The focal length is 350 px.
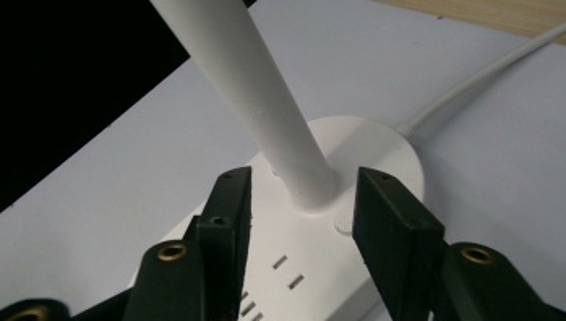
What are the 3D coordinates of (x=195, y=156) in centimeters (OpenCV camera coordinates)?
(-7.1, -0.3, 28.5)

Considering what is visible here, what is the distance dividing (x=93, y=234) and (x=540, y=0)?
0.382m

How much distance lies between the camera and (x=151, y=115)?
34.9 centimetres

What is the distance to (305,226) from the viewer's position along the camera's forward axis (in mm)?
171

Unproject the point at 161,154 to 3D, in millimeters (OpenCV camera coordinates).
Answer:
(-106, -5, 304)

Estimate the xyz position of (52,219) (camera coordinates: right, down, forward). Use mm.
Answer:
(-213, 55, 314)

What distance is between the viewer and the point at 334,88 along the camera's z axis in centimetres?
26.8

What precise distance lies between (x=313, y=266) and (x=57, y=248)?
0.243 m

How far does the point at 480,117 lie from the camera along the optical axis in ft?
0.671

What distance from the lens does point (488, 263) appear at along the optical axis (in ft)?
0.218

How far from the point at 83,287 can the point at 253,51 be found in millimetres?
231

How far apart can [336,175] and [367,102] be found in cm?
8.8

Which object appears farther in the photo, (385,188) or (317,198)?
(317,198)

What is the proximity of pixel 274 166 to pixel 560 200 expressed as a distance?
0.428 ft

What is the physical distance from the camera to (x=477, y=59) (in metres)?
0.230

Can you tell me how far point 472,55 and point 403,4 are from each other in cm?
11.3

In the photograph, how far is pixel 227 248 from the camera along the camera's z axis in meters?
0.071

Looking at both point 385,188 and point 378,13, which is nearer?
point 385,188

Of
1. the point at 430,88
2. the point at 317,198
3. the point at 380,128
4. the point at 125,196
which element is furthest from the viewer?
the point at 125,196

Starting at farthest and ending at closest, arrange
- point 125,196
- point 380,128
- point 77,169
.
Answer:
1. point 77,169
2. point 125,196
3. point 380,128

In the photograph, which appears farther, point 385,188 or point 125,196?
point 125,196

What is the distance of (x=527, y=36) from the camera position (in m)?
0.247

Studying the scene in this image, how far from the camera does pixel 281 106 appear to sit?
126mm
